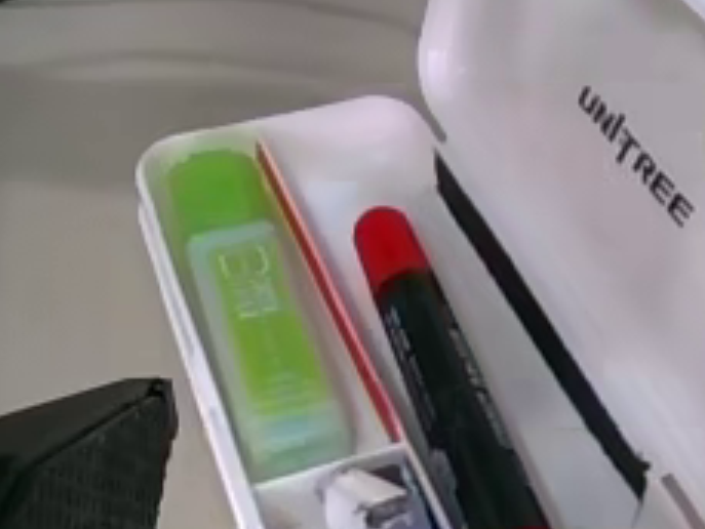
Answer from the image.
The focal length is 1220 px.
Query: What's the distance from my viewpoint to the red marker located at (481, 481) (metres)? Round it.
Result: 0.26m.
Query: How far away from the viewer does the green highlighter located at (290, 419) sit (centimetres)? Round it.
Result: 28cm.
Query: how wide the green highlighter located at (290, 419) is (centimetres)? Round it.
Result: 2cm.
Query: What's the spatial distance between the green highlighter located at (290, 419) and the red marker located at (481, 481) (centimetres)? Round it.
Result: 5cm.
